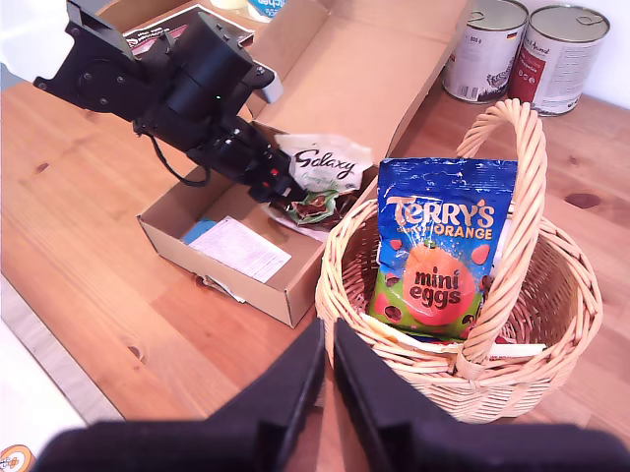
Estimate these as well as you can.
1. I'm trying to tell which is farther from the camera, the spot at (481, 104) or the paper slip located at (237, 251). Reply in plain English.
Comparing the spot at (481, 104) with the paper slip located at (237, 251), the object at greater depth is the spot at (481, 104).
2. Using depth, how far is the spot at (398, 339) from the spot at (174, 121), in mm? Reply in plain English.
A string stretched from the spot at (398, 339) to the spot at (174, 121) would measure 254 mm.
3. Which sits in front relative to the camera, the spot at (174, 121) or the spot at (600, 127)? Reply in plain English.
Between the spot at (174, 121) and the spot at (600, 127), the one that comes first in depth is the spot at (174, 121).
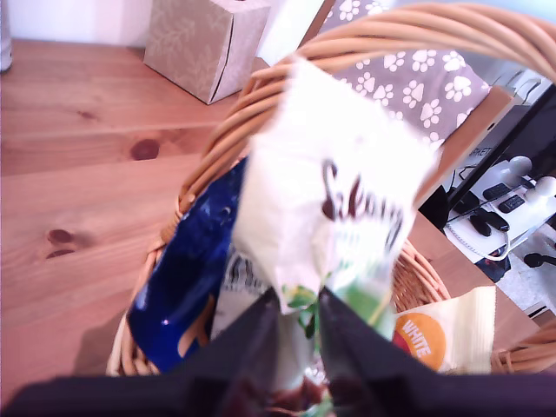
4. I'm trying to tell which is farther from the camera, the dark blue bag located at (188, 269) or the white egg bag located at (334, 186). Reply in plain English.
Comparing the dark blue bag located at (188, 269) with the white egg bag located at (334, 186), the object at greater depth is the dark blue bag.
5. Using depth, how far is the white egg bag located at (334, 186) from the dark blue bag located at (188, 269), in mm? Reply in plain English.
A string stretched from the white egg bag located at (334, 186) to the dark blue bag located at (188, 269) would measure 64 mm.
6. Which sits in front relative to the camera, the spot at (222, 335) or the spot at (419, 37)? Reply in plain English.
Between the spot at (222, 335) and the spot at (419, 37), the one that comes first in depth is the spot at (222, 335).
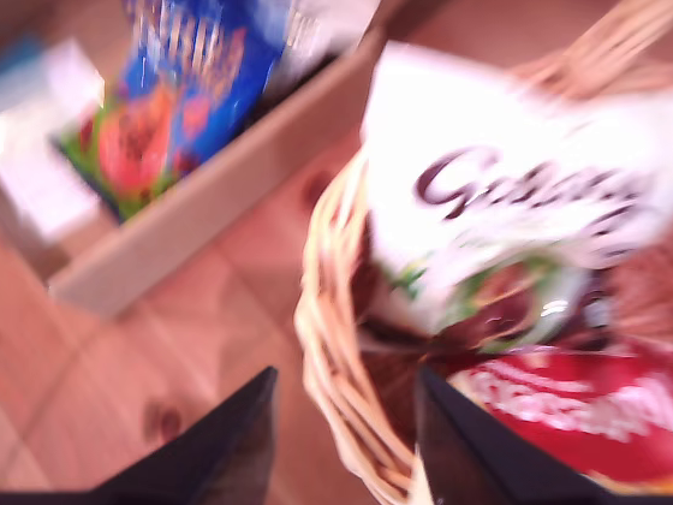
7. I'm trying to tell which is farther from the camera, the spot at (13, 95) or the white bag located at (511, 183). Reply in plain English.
Comparing the spot at (13, 95) with the white bag located at (511, 183), the object at greater depth is the spot at (13, 95).
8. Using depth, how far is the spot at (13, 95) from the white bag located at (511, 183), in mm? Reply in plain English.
A string stretched from the spot at (13, 95) to the white bag located at (511, 183) would measure 317 mm.
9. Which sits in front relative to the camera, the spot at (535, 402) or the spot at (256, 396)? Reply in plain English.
Between the spot at (535, 402) and the spot at (256, 396), the one that comes first in depth is the spot at (256, 396).
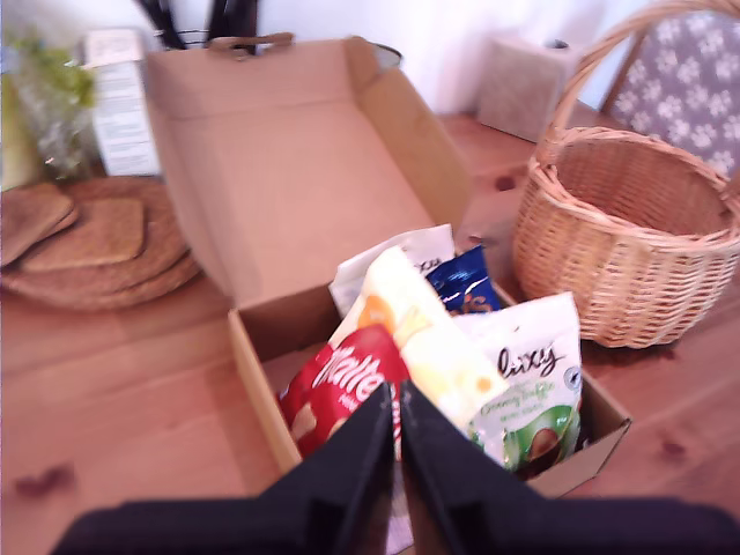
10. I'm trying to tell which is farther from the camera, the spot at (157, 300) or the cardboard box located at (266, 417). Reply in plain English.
Comparing the spot at (157, 300) with the cardboard box located at (266, 417), the object at greater depth is the spot at (157, 300).
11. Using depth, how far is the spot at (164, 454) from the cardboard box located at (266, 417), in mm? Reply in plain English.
A string stretched from the spot at (164, 454) to the cardboard box located at (266, 417) would measure 74 mm.
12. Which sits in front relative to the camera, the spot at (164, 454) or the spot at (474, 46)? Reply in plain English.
Between the spot at (164, 454) and the spot at (474, 46), the one that comes first in depth is the spot at (164, 454).
